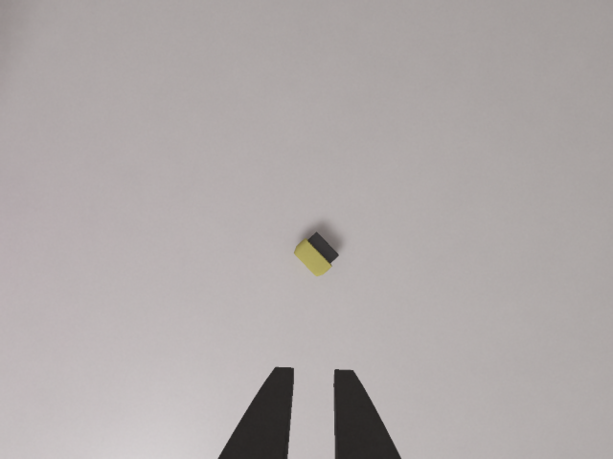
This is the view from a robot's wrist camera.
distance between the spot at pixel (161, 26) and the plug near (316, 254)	25 centimeters
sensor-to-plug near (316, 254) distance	39 centimeters
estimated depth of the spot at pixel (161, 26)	37 centimeters
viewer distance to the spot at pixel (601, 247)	40 centimeters
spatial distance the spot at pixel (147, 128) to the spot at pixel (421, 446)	41 centimeters
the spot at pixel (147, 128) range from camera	39 centimeters
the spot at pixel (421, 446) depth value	42 centimeters
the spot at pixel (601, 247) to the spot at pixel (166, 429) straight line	46 centimeters
